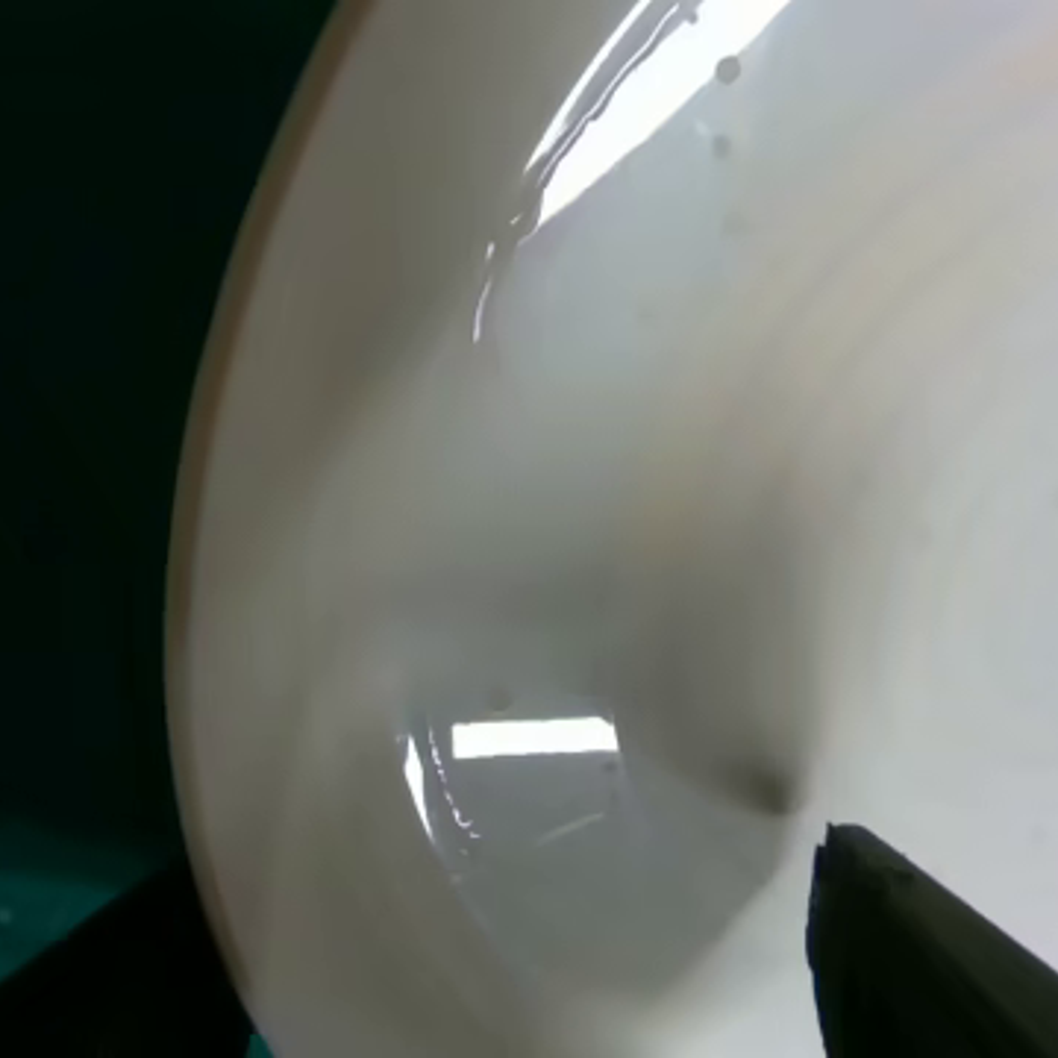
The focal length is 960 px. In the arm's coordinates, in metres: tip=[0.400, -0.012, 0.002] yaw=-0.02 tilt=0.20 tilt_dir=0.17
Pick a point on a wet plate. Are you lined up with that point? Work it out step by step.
Wet plate: at (1009, 468)
Going straight down, the gripper lands at: (529, 859)
Error right in the image ~ 0.053 m
Error up in the image ~ 0.036 m
Image right, in the arm's axes = (cos(yaw), sin(yaw)) = (cos(-0.02), sin(-0.02)) = (1.000, -0.020)
Image up, in the arm's axes = (-sin(yaw), cos(yaw)) = (0.020, 1.000)
Move = error right * image right + error up * image up = 0.053 * (1.000, -0.020) + 0.036 * (0.020, 1.000) = (0.054, 0.035) m
Target = tip + move = (0.400, -0.012) + (0.054, 0.035) = (0.454, 0.023) m
Distance to move = sqrt(0.054**2 + 0.035**2) = 0.064 m
Lined up (within 0.02 m)? 0.064 >= 0.02, so no
